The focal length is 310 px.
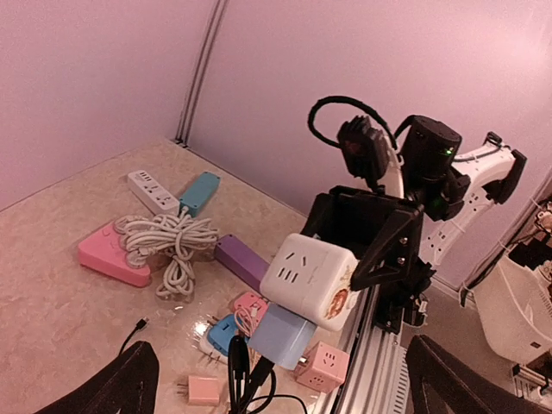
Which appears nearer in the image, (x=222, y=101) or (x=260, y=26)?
(x=260, y=26)

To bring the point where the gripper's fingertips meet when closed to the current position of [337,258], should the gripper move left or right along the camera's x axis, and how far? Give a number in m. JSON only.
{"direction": "right", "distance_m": 0.041}

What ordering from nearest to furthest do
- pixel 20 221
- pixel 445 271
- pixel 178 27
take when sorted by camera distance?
pixel 20 221
pixel 178 27
pixel 445 271

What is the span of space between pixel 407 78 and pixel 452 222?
36.4 cm

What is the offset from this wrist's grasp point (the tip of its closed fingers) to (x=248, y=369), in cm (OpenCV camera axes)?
(-2.5, 8.4, 13.5)

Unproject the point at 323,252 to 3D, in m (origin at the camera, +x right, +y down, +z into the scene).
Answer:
(0.033, 0.032, 0.218)

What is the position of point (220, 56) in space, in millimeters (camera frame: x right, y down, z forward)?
(-170, -452, 828)

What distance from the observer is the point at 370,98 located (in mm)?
712

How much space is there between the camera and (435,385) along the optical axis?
2.85 inches

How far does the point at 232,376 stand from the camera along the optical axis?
0.23 metres

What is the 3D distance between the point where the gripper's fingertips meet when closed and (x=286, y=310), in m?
0.13

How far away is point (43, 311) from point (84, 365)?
0.376 ft

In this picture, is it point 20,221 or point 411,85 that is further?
point 411,85

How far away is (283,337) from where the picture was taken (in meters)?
0.22

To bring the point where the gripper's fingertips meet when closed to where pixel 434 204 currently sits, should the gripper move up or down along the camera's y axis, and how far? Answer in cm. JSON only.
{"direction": "up", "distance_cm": 5.4}

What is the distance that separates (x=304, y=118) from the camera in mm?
807

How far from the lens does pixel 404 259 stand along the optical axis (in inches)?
9.97

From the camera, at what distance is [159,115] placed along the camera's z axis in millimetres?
831

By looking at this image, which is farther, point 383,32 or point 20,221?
point 383,32

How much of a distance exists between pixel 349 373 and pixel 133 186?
604 millimetres

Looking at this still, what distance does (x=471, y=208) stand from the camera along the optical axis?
1.743 ft

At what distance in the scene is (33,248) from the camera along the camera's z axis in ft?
1.42

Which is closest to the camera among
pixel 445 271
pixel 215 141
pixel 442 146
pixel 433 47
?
pixel 442 146

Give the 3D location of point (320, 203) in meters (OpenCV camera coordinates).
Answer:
(0.041, -0.003, 0.290)

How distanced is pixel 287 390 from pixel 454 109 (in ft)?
2.31

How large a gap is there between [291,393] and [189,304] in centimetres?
22.8

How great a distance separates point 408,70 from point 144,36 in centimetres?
64.0
